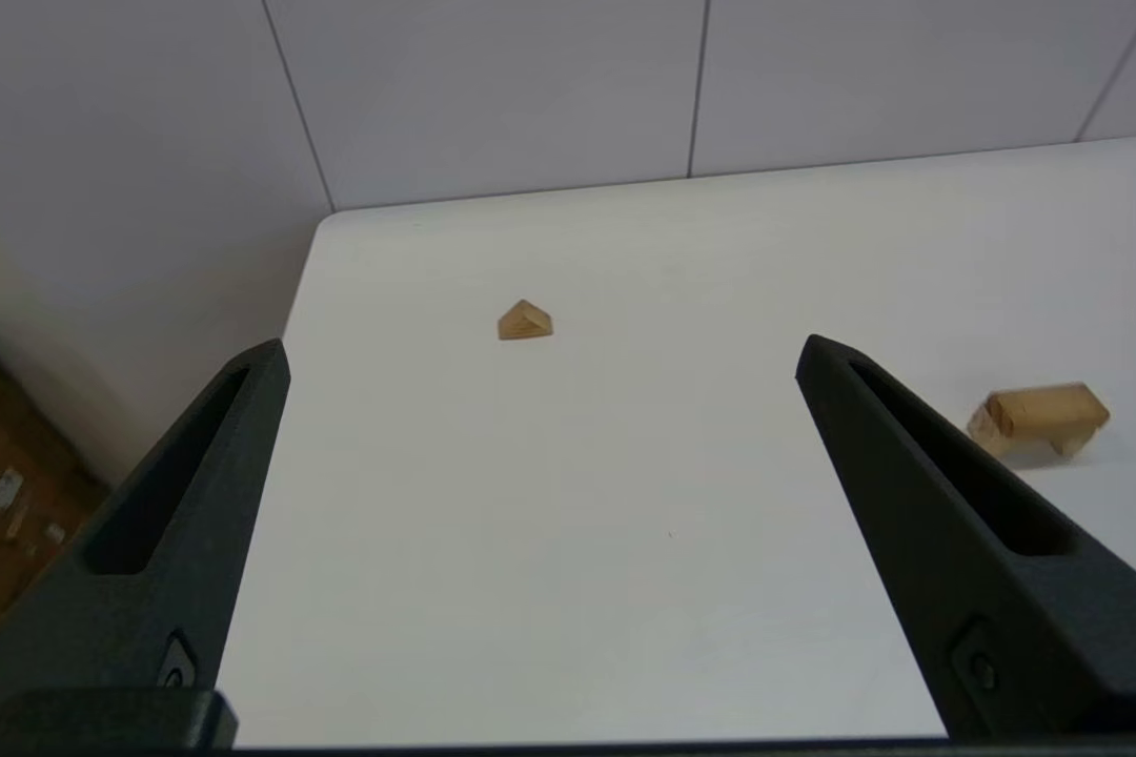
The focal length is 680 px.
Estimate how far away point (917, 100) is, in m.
0.68
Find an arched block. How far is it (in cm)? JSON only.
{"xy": [1072, 443], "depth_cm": 44.9}
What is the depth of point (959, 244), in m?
0.62
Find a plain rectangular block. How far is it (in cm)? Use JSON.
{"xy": [1051, 403], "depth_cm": 43.8}
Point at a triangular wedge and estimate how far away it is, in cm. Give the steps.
Position in the image: (526, 319)
Edges: (497, 321), (550, 317)
Span in the image = sqrt((550 - 497)^2 + (321 - 317)^2) = 53 px
Actual span ≈ 4.7 cm
Depth = focal length * actual span / span in the image = 680 * 4.7 / 53 = 60.3 cm
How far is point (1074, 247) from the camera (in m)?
0.60
